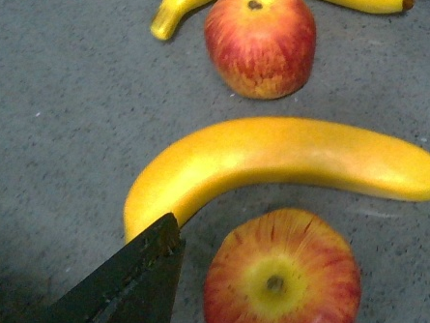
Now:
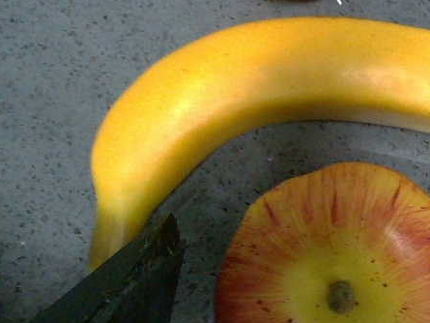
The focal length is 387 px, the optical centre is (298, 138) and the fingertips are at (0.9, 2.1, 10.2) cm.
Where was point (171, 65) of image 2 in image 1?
[179, 147]
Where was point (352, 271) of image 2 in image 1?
[282, 268]
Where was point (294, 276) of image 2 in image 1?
[249, 272]
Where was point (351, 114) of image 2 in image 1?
[300, 179]
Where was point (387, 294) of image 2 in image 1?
[300, 281]
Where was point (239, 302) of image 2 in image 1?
[217, 287]
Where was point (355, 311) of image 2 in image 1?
[282, 291]
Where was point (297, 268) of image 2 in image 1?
[251, 267]
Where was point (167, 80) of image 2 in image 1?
[176, 157]
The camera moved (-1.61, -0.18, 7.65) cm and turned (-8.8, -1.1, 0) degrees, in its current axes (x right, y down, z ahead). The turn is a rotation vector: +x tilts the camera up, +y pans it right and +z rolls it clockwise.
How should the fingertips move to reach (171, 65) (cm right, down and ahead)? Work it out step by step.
Same point in image 1: (179, 147)
Lens distortion: small
Without the rotation = (179, 147) rotated by (8.8, 1.1, 0) degrees = (186, 87)
Parallax in y = 87 - 65 = 22 px
Pixels from centre = 87 - 138 = -51 px
Depth = (focal length · move down - pixels from centre · move ahead) / parallax = (387 · (-0.18) - (-51) · 7.65) / 22 = (-69.66 - (-390.15)) / 22 = 320.49 / 22 = 14.6 cm
Right of the camera = (x - centre x) · depth / focal length = (171 - 298) · 14.6 / 387 = -4.8 cm
Down from the camera = (y - centre y) · depth / focal length = (65 - 138) · 14.6 / 387 = -2.8 cm
Offset = (right, down, depth) - fingertips = (-4.8, -2.8, 14.6) - (0.9, 2.1, 10.2) = (-5.7, -4.9, 4.4) cm
Between the fingers? no
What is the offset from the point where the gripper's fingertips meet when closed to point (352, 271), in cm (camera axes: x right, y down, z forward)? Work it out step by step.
Same point in image 1: (282, 268)
Lens distortion: small
Without the rotation = (282, 268) rotated by (8.8, 1.1, 0) degrees = (290, 205)
Parallax in y = 205 - 271 = -66 px
Pixels from centre = 205 - 138 = 67 px
Depth = (focal length · move down - pixels from centre · move ahead) / parallax = (387 · (-0.18) - 67 · 7.65) / (-66) = (-69.66 - 512.55) / (-66) = -582.21 / (-66) = 8.8 cm
Right of the camera = (x - centre x) · depth / focal length = (352 - 298) · 8.8 / 387 = 1.2 cm
Down from the camera = (y - centre y) · depth / focal length = (271 - 138) · 8.8 / 387 = 3.0 cm
Offset = (right, down, depth) - fingertips = (1.2, 3.0, 8.8) - (0.9, 2.1, 10.2) = (0.3, 0.9, -1.4) cm
Between the fingers? yes
